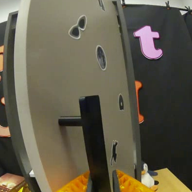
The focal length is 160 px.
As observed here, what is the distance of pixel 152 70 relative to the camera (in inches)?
37.50

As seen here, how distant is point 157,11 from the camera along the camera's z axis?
995 millimetres

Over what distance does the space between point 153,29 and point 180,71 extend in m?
0.380

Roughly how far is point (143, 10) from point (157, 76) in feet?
1.972

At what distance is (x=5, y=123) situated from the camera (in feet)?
3.056

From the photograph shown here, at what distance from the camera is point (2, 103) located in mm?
927

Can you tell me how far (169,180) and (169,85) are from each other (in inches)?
26.69

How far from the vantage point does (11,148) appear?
937 mm

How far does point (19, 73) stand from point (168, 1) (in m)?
1.491

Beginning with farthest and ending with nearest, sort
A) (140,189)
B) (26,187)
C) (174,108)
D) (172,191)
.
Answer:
1. (174,108)
2. (26,187)
3. (172,191)
4. (140,189)

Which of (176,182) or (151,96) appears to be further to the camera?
(151,96)

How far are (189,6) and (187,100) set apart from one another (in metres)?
1.049

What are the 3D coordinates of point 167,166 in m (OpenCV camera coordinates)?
(0.492, 0.557, 0.924)

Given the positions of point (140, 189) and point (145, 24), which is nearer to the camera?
point (140, 189)

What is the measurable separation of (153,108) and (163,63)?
0.347m

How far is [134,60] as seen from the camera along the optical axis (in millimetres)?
952

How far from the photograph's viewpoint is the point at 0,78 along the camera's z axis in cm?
90.0

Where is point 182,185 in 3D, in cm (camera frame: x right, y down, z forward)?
(46.2, 55.1, 63.3)

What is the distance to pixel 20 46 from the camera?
0.110 m

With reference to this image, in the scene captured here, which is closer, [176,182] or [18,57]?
[18,57]

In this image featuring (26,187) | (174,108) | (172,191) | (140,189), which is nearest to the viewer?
(140,189)

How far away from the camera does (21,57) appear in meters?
0.109

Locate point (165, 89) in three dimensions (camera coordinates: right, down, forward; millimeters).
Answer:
(444, -51, 948)
